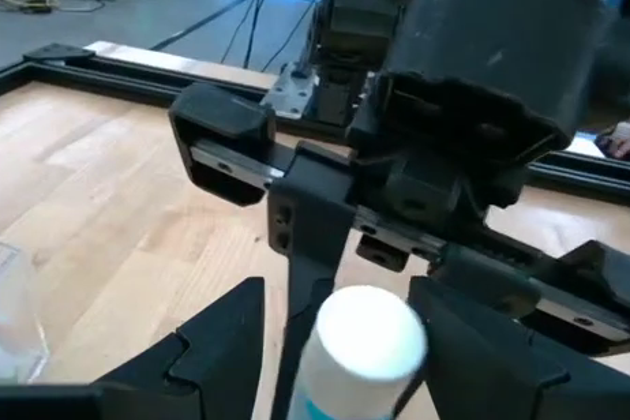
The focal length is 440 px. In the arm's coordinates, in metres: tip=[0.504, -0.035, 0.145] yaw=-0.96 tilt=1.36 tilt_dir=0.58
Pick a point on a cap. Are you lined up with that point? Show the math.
Cap: pixel (371, 333)
Spot straight below the gripper: below the picture
Offset right in the picture ~ 0.003 m
Offset up in the picture ~ -0.024 m (as if seen from straight overhead; perspective puts the point's pixel above the landing spot)
Picture right, in the arm's axes = (cos(yaw), sin(yaw)) = (cos(-0.96), sin(-0.96)) = (0.574, -0.819)
Picture up, in the arm's axes = (-sin(yaw), cos(yaw)) = (0.819, 0.574)
Move = offset right * picture right + offset up * picture up = 0.003 * (0.574, -0.819) + (-0.024) * (0.819, 0.574) = (-0.018, -0.016) m
New position = tip + move = (0.504, -0.035) + (-0.018, -0.016) = (0.486, -0.051) m
Distance to move = sqrt((-0.018)**2 + (-0.016)**2) = 0.024 m
Lined up (within 0.02 m)? 0.024 >= 0.02, so no
